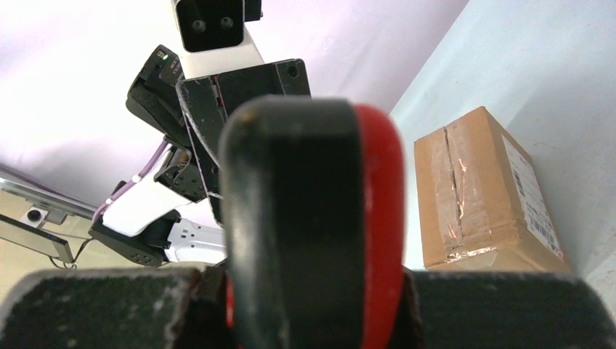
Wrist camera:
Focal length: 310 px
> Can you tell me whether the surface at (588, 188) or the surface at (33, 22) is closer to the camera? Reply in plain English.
That would be the surface at (588, 188).
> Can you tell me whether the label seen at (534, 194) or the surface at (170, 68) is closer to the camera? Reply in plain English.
That would be the surface at (170, 68).
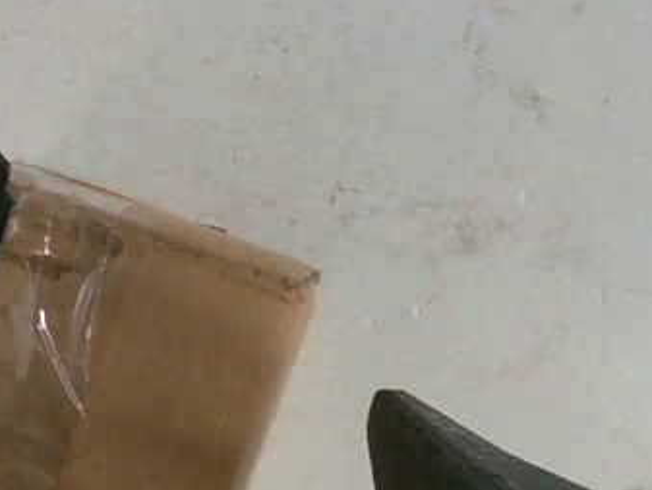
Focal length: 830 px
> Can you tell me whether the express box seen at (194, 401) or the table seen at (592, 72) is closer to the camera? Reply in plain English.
That would be the express box.
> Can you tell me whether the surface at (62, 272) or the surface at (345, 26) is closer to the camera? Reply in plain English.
That would be the surface at (62, 272).
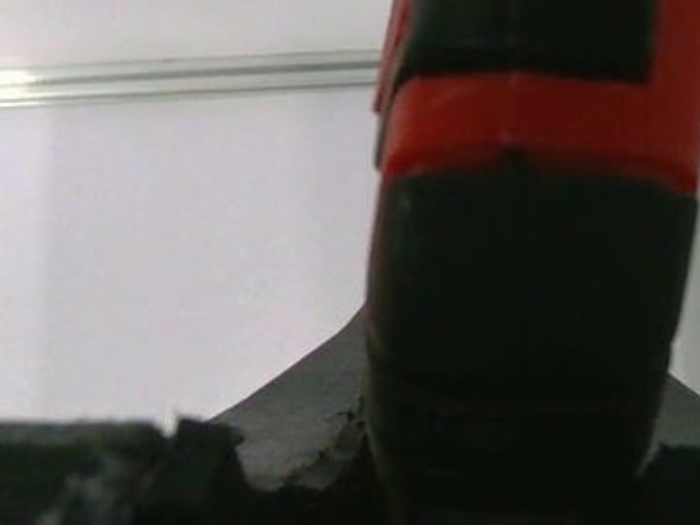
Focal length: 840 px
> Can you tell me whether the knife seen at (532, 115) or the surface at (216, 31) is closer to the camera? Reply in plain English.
That would be the knife seen at (532, 115).
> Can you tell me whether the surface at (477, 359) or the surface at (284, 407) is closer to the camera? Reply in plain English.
That would be the surface at (477, 359).
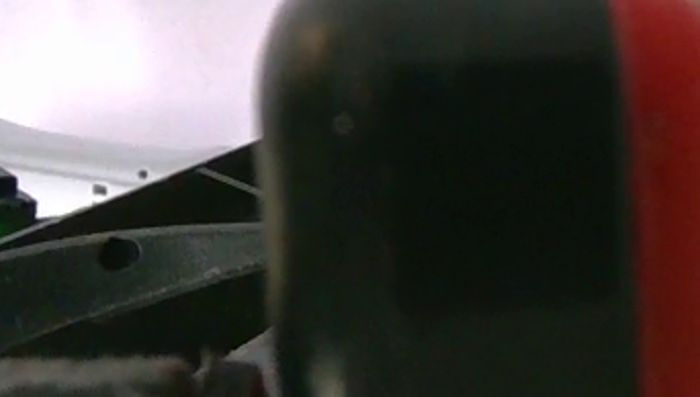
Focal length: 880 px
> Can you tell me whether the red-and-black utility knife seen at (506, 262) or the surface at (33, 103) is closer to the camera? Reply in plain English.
That would be the red-and-black utility knife seen at (506, 262).
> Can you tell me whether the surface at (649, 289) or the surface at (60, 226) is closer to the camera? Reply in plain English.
That would be the surface at (649, 289).
